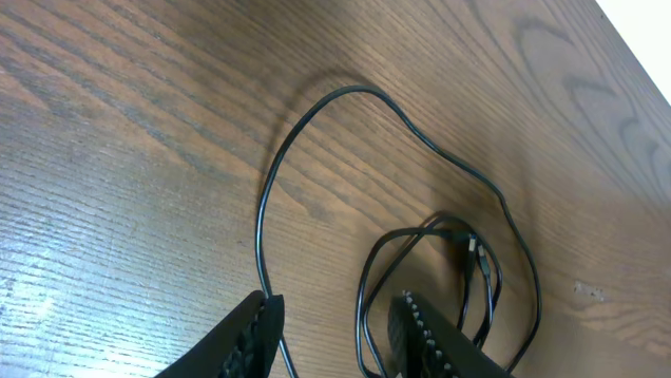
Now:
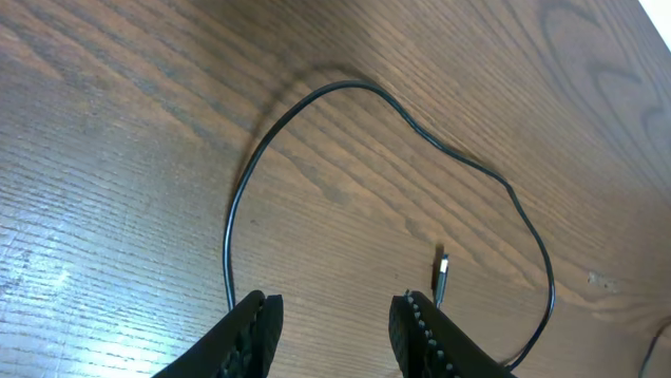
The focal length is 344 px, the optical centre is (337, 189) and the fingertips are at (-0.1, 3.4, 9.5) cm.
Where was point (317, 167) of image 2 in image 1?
[301, 187]
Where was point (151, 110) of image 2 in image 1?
[137, 136]
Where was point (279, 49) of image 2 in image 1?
[262, 74]
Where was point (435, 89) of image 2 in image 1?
[416, 108]
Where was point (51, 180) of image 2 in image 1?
[36, 207]
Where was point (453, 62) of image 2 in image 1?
[433, 82]
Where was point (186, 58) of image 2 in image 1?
[171, 85]
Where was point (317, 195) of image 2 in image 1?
[302, 214]
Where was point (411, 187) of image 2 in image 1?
[396, 203]
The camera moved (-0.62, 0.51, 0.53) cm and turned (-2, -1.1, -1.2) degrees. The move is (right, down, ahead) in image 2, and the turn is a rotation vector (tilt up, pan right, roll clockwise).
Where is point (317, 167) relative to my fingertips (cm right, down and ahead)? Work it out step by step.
In image 1: (301, 187)
Lens distortion: small
Corrected for the turn = (301, 187) rotated by (2, 1.1, 1.2) degrees = (308, 174)
Disparity in x = 308 - 317 = -9 px, too small to triangulate
Depth by eye ≈ 24.3 cm
Right of the camera = (x - centre x) * depth / focal length = (317 - 337) * 24.3 / 344 = -1.4 cm
Down from the camera = (y - centre y) * depth / focal length = (167 - 189) * 24.3 / 344 = -1.6 cm
From the fingertips = (right, down, depth) - fingertips = (-1.4, -1.6, 24.3) - (-0.1, 3.4, 9.5) = (-1.3, -5.0, 14.8) cm
Would closing now pinch that exact spot? no
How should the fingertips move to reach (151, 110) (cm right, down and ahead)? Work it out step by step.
In image 1: (137, 136)
Lens distortion: small, but the point shifts too little to triangulate reliably
Depth by eye ≈ 19.3 cm
Right of the camera = (x - centre x) * depth / focal length = (151 - 337) * 19.3 / 344 = -10.4 cm
Down from the camera = (y - centre y) * depth / focal length = (110 - 189) * 19.3 / 344 = -4.4 cm
From the fingertips = (right, down, depth) - fingertips = (-10.4, -4.4, 19.3) - (-0.1, 3.4, 9.5) = (-10.3, -7.8, 9.8) cm
Would closing now pinch that exact spot? no
